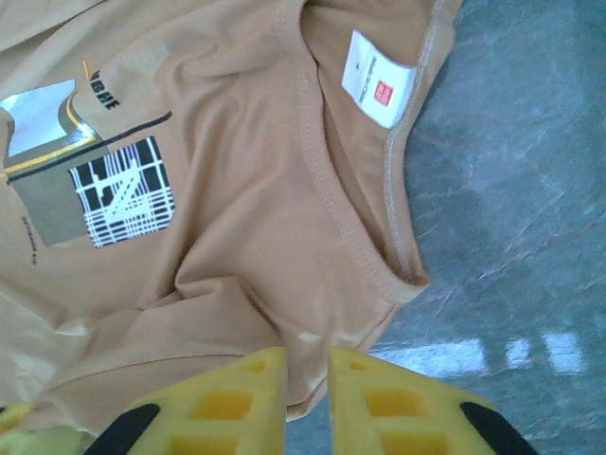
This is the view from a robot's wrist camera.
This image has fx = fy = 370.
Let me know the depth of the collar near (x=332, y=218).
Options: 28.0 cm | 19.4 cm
19.4 cm
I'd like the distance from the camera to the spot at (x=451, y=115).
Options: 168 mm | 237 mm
168 mm
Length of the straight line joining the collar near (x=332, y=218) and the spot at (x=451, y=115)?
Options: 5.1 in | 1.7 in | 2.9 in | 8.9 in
2.9 in
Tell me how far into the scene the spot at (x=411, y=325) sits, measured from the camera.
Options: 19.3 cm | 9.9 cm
19.3 cm
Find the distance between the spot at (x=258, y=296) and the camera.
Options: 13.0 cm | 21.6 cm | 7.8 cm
21.6 cm
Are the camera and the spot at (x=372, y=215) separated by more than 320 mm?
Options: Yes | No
No
